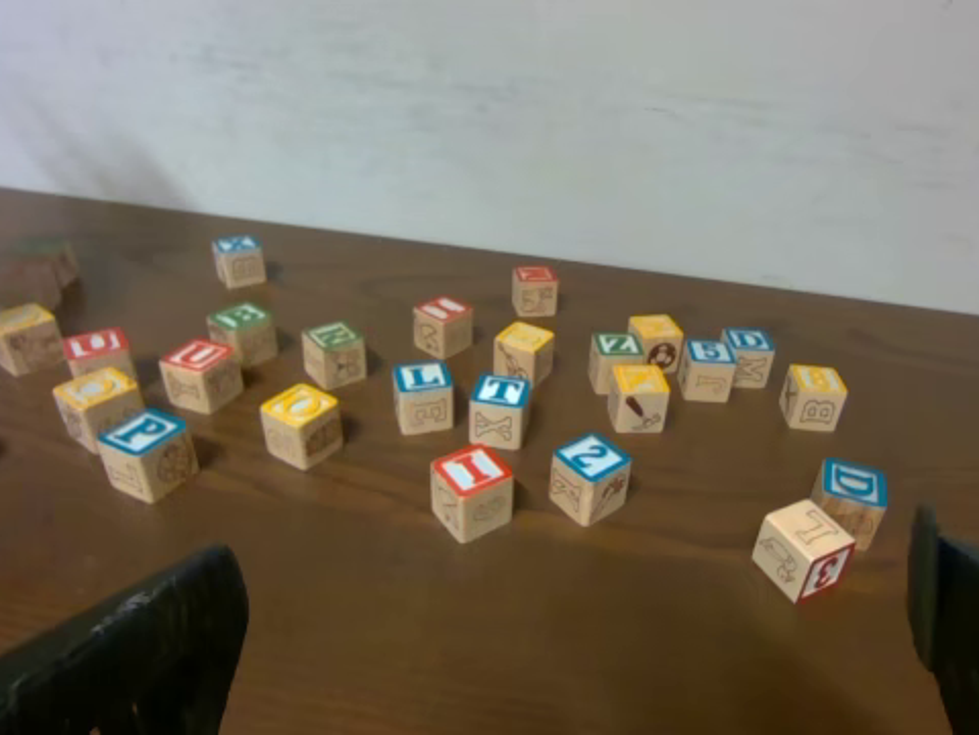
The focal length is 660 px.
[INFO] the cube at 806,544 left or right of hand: Right.
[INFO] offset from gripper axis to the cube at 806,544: Right 10.5 centimeters, then down 12.5 centimeters.
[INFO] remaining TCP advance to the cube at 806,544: 16.6 centimeters.
